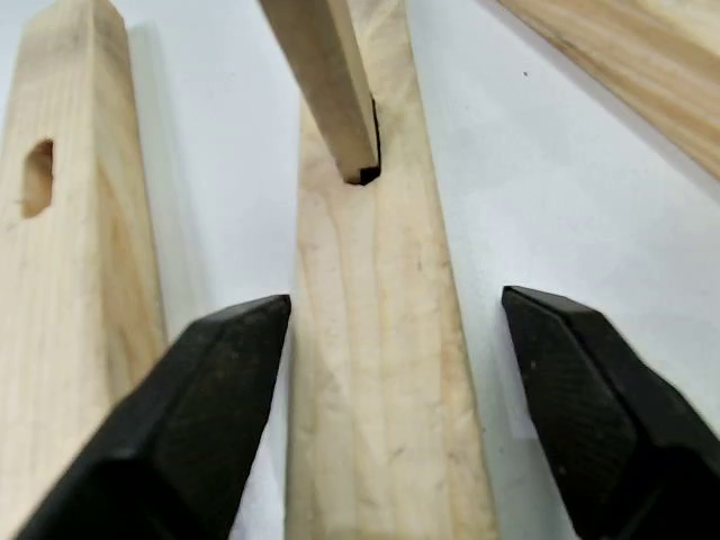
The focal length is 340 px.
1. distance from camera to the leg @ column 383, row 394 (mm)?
Somewhere near 76 mm.
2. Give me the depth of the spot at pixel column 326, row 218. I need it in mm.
Close to 94 mm.
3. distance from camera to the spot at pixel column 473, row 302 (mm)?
103 mm, roughly.
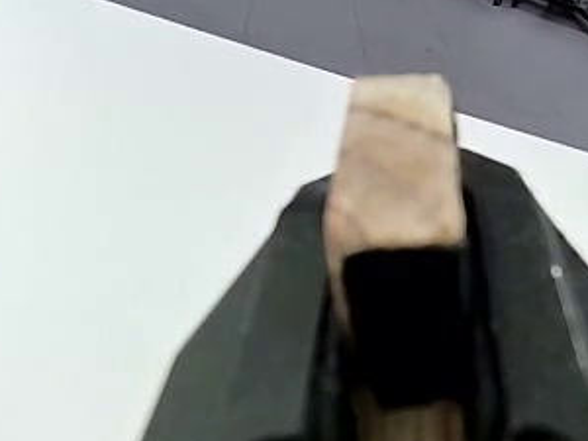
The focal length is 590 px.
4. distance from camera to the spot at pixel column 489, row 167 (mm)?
Somewhere near 77 mm.
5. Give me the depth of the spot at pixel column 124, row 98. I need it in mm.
Close to 336 mm.
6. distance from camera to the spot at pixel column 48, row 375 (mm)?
209 mm, roughly.
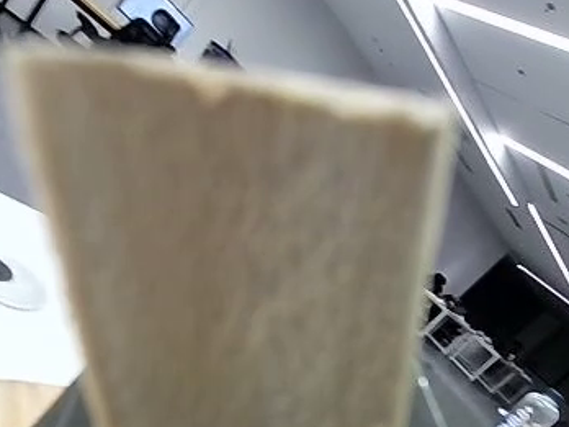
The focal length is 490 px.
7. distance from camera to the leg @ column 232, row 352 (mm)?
Somewhere near 47 mm.
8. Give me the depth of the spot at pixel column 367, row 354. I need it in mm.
Close to 49 mm.
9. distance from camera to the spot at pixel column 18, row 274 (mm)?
384 mm, roughly.
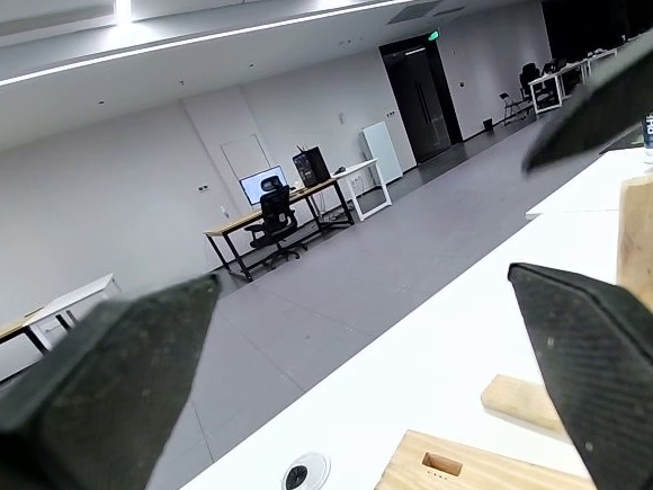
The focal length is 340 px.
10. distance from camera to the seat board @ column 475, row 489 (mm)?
Somewhere near 236 mm.
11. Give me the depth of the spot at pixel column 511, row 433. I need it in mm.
Close to 306 mm.
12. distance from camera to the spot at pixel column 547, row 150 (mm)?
140 mm, roughly.
